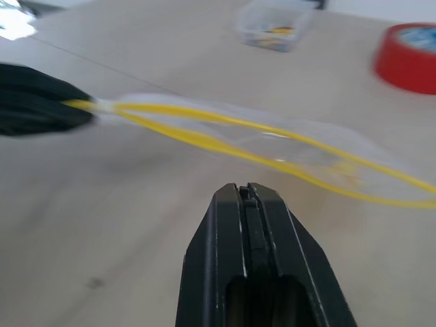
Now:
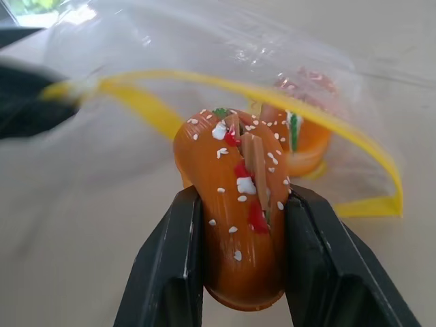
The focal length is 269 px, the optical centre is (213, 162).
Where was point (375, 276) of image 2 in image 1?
on the gripper
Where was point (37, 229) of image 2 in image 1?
out of view
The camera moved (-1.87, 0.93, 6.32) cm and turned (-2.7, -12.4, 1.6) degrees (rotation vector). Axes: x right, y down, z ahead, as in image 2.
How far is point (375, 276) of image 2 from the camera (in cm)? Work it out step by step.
Match in image 1: it moves with the camera, so can't triangulate
Depth by eye ≈ 5.7 cm
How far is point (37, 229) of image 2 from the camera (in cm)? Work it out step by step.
Match in image 1: out of view, so can't triangulate
Depth by eye ≈ 17.7 cm
